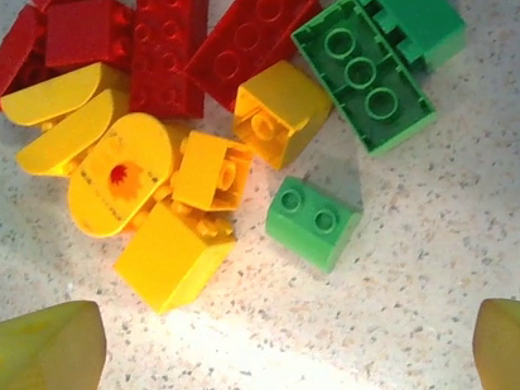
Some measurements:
> Does a 200 millimeters forward stroke of the gripper carry the fingertips past the small green lego seen at [418, 20]?
1) Yes
2) No
1
> Considering only vertical motion in the image, which direction moves the gripper away from the small green lego seen at [418, 20]?
1) down
2) up
1
> In which horizontal direction in the image should the gripper be moved to increase its clearance from the small green lego seen at [418, 20]?
1) right
2) left
2
> Hey, can you tell whether the gripper is left or right of the studded green brick seen at [375, 94] in this picture?
1) right
2) left
2
> Up or down: where is the small green brick seen at [313, 225] in the image relative to the small green lego seen at [418, 20]?
1) up
2) down
2
> Can you tell me if the small green lego seen at [418, 20] is right or left of the small green brick seen at [313, 225] in this shot?
1) right
2) left
1
> Up or down in the image: which way must the small green brick seen at [313, 225] move to reach the studded green brick seen at [375, 94]?
1) up
2) down
1
